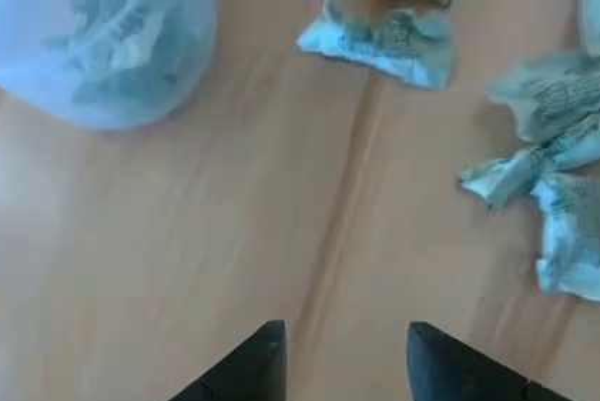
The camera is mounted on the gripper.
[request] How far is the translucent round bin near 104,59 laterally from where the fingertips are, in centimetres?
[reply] 7.2 to the left
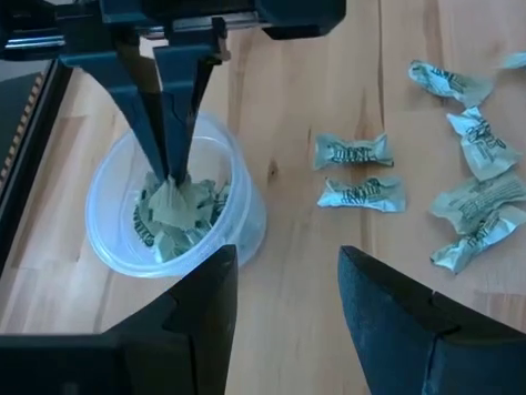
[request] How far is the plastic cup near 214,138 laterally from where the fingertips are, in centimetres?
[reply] 3.7 to the left
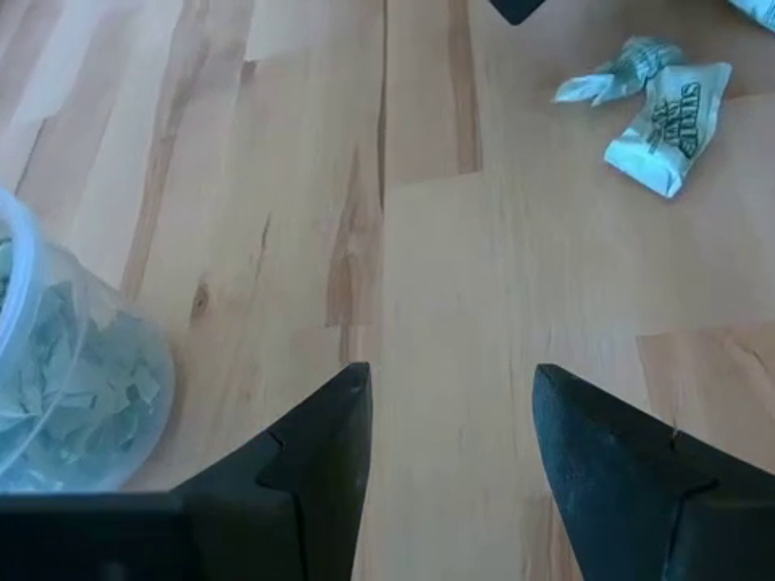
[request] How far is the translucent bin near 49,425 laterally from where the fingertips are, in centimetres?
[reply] 11.4 to the left
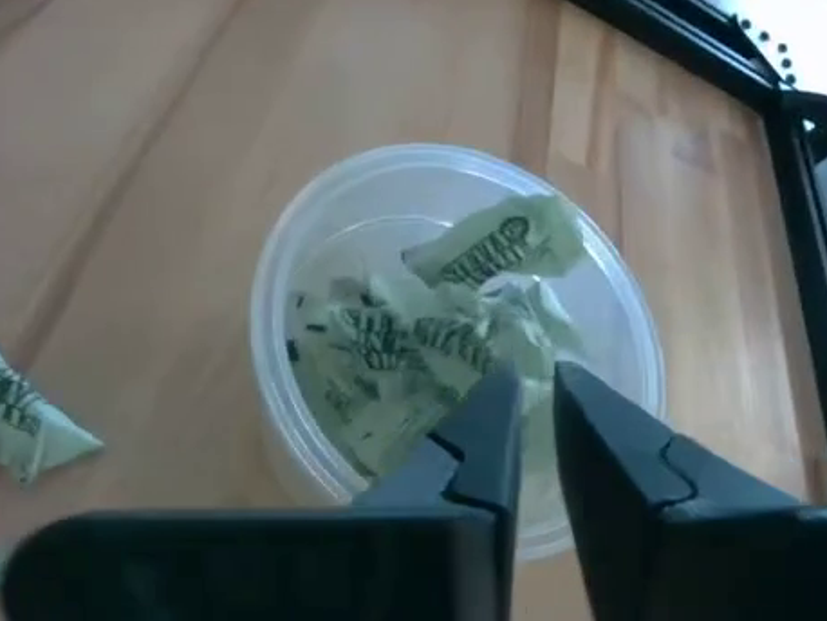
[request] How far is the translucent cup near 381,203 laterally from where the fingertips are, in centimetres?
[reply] 4.0 to the left
